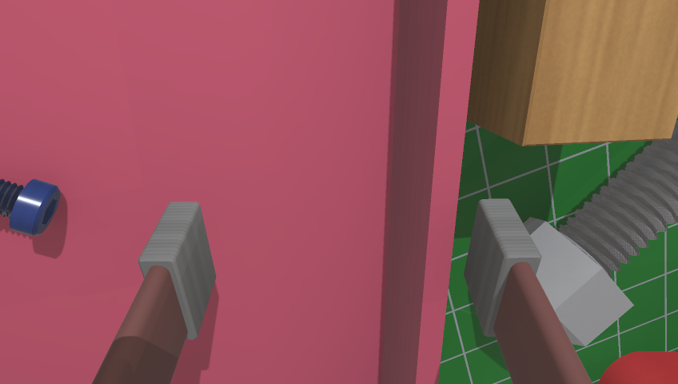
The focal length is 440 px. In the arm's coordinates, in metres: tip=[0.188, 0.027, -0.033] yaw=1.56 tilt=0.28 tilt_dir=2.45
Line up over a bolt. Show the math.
Bolt: pixel (606, 241)
Where the gripper would land: (326, 206)
Error right in the image ≈ 0.074 m
Error up in the image ≈ -0.008 m
Image right, in the arm's axes = (cos(yaw), sin(yaw)) = (cos(1.56), sin(1.56)) = (0.011, 1.000)
Image up, in the arm's axes = (-sin(yaw), cos(yaw)) = (-1.000, 0.011)
Move = error right * image right + error up * image up = 0.074 * (0.011, 1.000) + (-0.008) * (-1.000, 0.011) = (0.009, 0.074) m
Target = tip + move = (0.188, 0.027) + (0.009, 0.074) = (0.197, 0.101) m
Distance to move = sqrt(0.009^2 + 0.074^2) = 0.075 m
Lined up already (within 0.02 m)? 0.075 >= 0.02, so no
